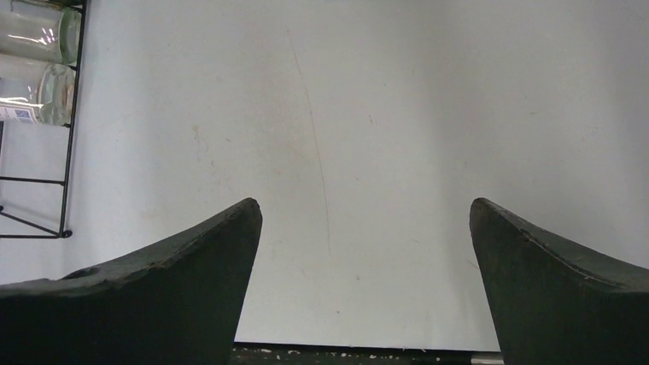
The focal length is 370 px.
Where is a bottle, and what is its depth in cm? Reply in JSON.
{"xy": [36, 82], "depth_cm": 48.0}
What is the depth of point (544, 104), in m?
0.32
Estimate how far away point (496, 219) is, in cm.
11.8
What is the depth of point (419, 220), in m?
0.36
